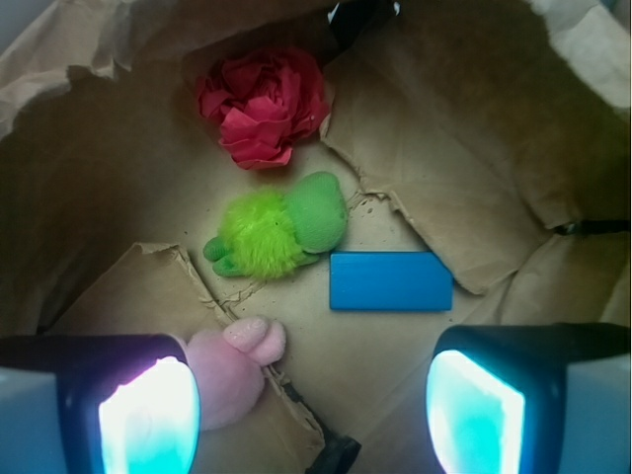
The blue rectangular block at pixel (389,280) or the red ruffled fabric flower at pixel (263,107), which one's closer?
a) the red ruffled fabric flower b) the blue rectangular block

a) the red ruffled fabric flower

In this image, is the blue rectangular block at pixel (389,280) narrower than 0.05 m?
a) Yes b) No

a) Yes

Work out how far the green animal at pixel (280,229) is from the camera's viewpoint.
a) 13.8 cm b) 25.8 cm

a) 13.8 cm

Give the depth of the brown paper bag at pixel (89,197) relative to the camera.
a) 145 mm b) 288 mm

a) 145 mm

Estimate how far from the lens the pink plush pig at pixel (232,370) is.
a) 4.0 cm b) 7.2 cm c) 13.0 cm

c) 13.0 cm

